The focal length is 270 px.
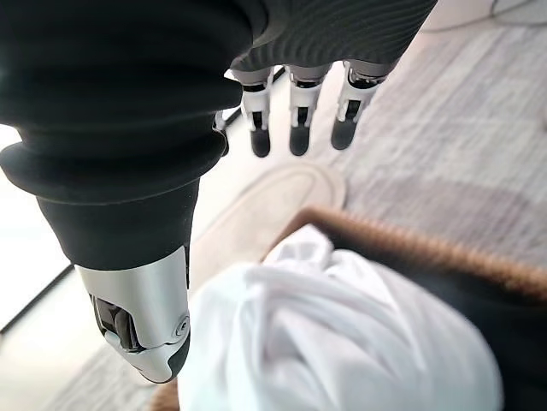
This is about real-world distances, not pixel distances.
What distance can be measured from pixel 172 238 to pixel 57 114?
0.032 m

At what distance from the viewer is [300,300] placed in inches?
7.09

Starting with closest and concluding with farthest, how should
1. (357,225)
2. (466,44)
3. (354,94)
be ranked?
(354,94), (357,225), (466,44)

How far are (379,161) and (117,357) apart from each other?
0.920 m

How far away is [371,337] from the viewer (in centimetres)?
15.9

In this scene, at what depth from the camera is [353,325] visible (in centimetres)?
16.4

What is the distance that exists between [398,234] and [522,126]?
17.64 inches

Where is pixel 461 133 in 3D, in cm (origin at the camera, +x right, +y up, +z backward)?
(43.1, 18.1, -58.8)

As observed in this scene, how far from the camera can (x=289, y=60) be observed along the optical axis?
0.346ft

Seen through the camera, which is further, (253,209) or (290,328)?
(253,209)

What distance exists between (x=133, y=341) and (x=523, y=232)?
55.2 cm

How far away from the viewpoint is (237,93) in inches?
2.82

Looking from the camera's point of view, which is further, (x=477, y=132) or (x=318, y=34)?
(x=477, y=132)

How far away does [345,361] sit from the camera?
149 millimetres

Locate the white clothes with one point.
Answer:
(341,343)

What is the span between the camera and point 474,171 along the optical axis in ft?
1.697

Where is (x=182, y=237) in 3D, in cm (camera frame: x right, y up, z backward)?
(-2.0, -0.5, -6.7)

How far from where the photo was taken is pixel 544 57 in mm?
571
